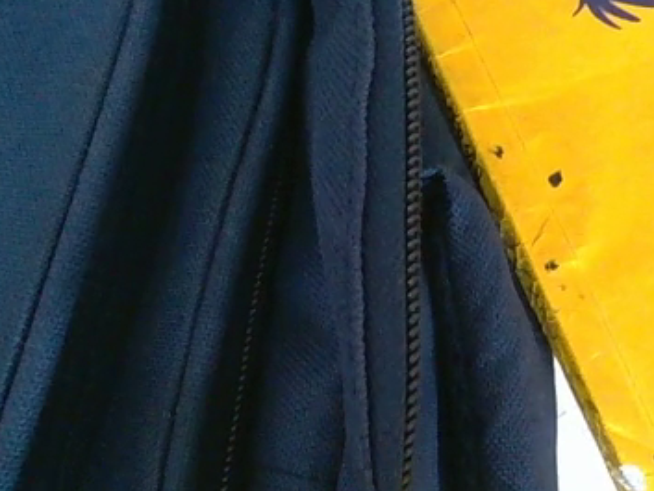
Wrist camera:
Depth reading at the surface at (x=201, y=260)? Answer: 5.0 inches from the camera.
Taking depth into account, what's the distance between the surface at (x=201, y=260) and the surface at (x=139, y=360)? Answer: approx 0.8 inches
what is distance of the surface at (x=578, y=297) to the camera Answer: Depth: 5.1 inches.
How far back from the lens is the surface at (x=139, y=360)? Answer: Close to 4.9 inches.
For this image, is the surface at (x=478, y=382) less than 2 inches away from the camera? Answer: nope
